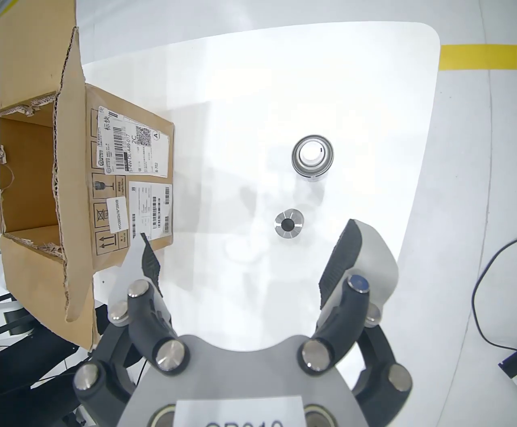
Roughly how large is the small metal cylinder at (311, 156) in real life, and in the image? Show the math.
Actual span ≈ 4.4 cm
Edges: (299, 173), (325, 138)
Span in the image = √((325 − 299)² + (173 − 138)²) = 44 px
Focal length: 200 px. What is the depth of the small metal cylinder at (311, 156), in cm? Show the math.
Distance = focal length × actual span ÷ span in the image = 200 × 4.4 ÷ 44 = 20.0 cm
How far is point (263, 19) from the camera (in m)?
0.295
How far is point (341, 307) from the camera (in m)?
0.071
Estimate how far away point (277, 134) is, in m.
0.305
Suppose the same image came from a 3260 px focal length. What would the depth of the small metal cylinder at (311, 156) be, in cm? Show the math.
Distance = focal length × actual span ÷ span in the image = 3260 × 4.4 ÷ 44 = 326.0 cm
